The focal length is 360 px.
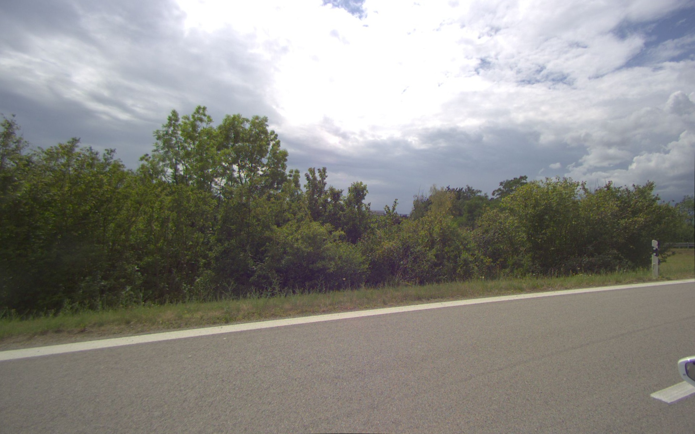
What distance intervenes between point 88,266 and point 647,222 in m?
24.4

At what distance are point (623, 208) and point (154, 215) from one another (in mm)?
21706

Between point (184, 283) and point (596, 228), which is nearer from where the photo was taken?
point (184, 283)

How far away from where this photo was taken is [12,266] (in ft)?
25.6

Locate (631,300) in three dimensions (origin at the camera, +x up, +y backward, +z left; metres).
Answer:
(-1.52, -6.98, -5.51)

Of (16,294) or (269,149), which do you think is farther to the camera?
(269,149)

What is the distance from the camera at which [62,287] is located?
8.84 metres

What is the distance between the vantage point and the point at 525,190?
17.1m

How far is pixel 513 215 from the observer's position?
17.3 m

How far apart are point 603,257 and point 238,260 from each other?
595 inches

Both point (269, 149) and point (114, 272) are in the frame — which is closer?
point (114, 272)

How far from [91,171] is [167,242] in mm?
3712

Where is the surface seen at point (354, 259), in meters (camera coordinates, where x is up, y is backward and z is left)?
(-1.32, -12.16, -0.14)

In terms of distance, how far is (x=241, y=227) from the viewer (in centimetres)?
1201

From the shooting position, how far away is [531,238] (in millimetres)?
17470

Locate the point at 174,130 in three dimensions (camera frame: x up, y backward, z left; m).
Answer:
(4.43, -18.31, 9.03)

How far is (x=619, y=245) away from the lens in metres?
17.4

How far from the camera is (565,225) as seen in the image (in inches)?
726

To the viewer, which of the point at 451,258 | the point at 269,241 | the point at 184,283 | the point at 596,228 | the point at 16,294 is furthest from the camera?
the point at 596,228

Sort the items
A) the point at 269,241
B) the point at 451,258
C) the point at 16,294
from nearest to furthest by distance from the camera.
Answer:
the point at 16,294, the point at 269,241, the point at 451,258

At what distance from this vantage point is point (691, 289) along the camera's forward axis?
8.35 m

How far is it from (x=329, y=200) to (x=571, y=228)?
12.5 metres

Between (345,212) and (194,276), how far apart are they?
681cm
